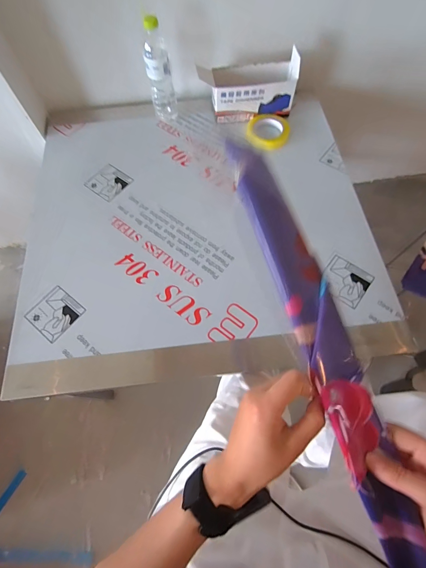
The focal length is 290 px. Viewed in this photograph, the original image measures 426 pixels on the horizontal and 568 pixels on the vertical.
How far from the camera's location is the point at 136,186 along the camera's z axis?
737mm

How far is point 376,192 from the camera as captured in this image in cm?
137.2

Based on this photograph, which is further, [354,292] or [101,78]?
[101,78]

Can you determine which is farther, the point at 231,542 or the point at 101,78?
the point at 101,78

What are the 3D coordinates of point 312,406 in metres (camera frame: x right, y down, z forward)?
(0.094, 0.115, 0.276)

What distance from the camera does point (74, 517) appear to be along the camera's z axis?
0.816 metres

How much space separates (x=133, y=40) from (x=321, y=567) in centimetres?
124.7

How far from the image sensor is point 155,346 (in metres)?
0.576

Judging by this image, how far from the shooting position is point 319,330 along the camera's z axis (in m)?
0.281

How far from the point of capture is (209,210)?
2.309 feet

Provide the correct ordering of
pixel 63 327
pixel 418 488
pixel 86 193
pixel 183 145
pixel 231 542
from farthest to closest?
pixel 183 145 → pixel 86 193 → pixel 63 327 → pixel 231 542 → pixel 418 488

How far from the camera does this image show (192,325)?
23.03 inches

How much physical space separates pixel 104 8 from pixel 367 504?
3.869 feet

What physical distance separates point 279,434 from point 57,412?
89.9 centimetres

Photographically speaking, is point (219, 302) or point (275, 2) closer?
point (219, 302)

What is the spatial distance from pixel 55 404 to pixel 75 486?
0.241 metres

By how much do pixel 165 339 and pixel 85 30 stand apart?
879 mm

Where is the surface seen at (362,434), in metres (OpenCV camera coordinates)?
(0.141, 0.142, 0.276)

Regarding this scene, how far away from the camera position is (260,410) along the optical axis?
263 mm

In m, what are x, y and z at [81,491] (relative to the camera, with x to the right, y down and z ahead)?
(-0.380, 0.599, 0.846)

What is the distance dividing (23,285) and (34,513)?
68.3 centimetres

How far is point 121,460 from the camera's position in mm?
890

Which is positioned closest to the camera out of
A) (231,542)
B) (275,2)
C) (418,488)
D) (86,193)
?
(418,488)
